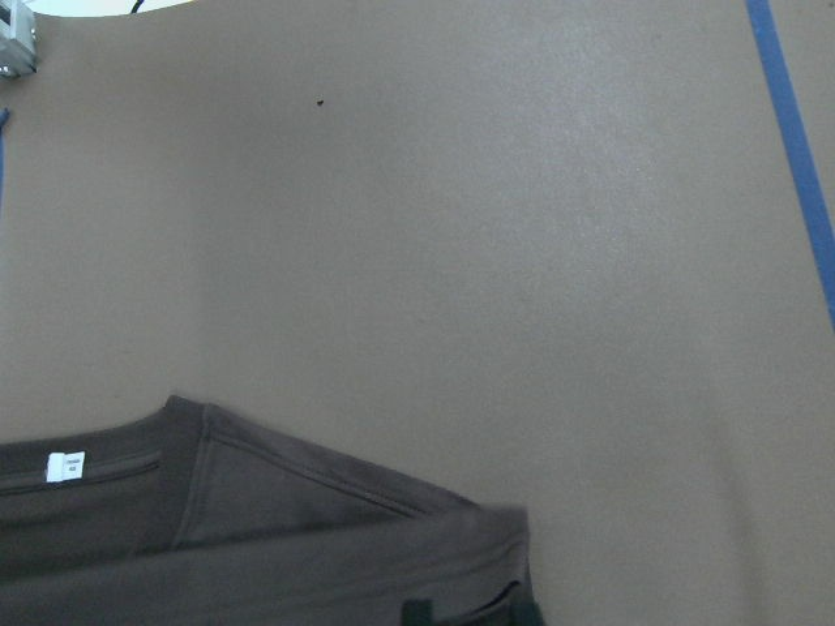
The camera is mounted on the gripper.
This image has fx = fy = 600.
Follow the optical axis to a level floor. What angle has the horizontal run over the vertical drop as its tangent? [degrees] 16°
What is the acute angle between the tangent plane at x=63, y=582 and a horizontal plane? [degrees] 1°
